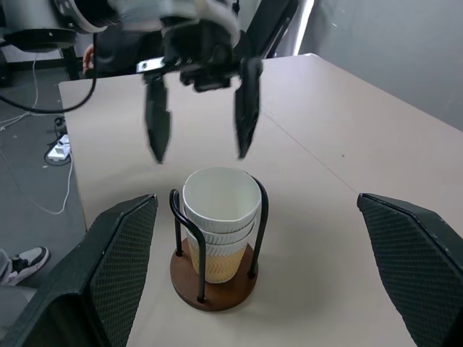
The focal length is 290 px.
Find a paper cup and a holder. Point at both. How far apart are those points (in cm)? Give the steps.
Paper cup: at (222, 198), depth ≈ 28.0 cm
Holder: at (221, 296), depth ≈ 30.4 cm
Difference in the image plane ≈ 10.6 cm
Depth difference = 30.4 - 28.0 = 2.4 cm
Total distance = √(difference in the image plane² + depth difference²) = √(10.6² + 2.4²) = 10.9 cm
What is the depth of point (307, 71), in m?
0.866
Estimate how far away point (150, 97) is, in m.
0.246
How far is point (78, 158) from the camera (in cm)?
47.3
